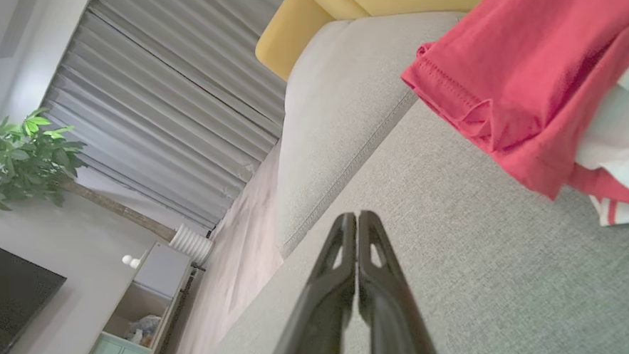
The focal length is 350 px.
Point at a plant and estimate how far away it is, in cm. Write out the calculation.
Location: (28, 156)
Opposite edges: (25, 117), (34, 198)
Size in the image = √((34 - 25)² + (198 - 117)²) = 81 px
Physical size ≈ 64.1 cm
Distance = focal length · physical size / size in the image = 350 · 64.1 / 81 = 277.0 cm
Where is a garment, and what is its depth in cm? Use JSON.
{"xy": [566, 67], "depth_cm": 14.1}
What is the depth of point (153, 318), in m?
2.537
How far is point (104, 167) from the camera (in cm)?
354.5
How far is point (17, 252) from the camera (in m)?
2.383
